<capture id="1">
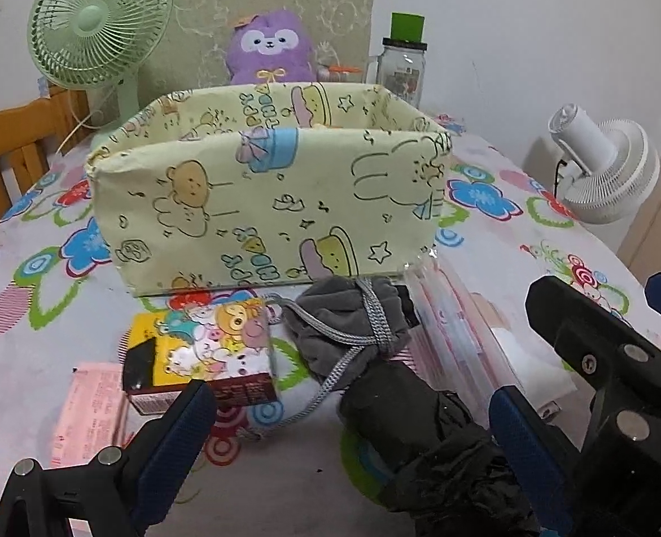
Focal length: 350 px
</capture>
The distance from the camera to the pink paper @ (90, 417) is 5.1 inches.
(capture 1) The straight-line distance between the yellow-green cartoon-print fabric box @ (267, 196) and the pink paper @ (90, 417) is 5.6 inches.
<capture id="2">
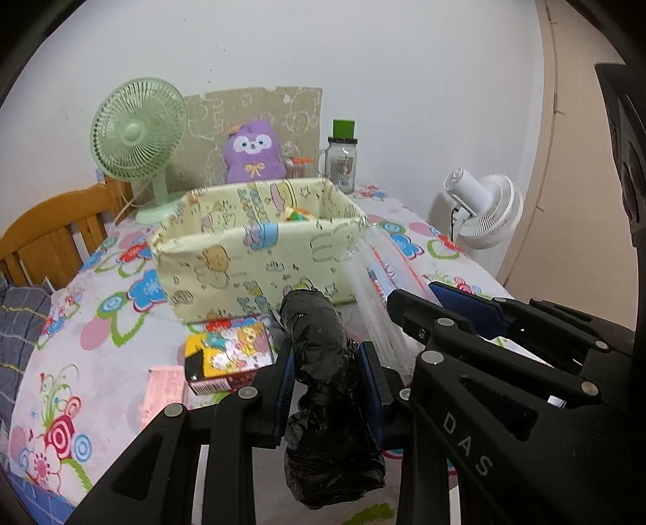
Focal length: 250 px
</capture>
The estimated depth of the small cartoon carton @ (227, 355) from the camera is 7.1 inches.
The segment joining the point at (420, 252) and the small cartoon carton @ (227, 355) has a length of 12.4 inches.
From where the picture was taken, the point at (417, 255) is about 14.4 inches away.
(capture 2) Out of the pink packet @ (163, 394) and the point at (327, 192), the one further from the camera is the point at (327, 192).
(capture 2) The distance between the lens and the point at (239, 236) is 7.2 inches.
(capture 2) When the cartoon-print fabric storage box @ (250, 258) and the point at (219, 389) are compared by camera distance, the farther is the cartoon-print fabric storage box @ (250, 258).
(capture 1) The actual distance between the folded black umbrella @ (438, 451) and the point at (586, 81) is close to 38.7 inches.
